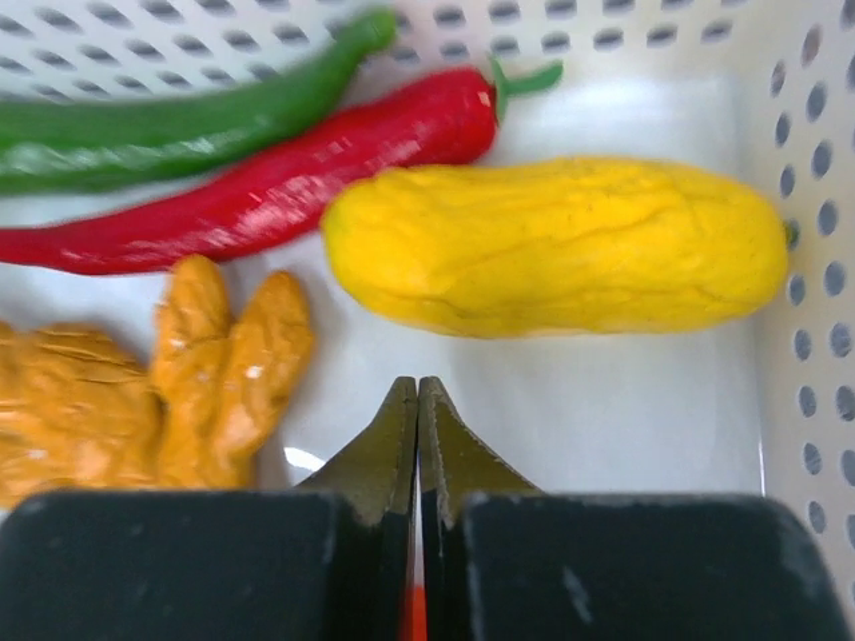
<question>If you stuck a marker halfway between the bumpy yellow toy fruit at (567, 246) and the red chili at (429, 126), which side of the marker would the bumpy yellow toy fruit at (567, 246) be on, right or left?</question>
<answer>right</answer>
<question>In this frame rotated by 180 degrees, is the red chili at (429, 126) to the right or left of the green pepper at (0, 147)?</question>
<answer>left</answer>
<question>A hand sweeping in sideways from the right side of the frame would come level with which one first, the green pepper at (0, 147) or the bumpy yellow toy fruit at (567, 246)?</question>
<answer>the bumpy yellow toy fruit</answer>
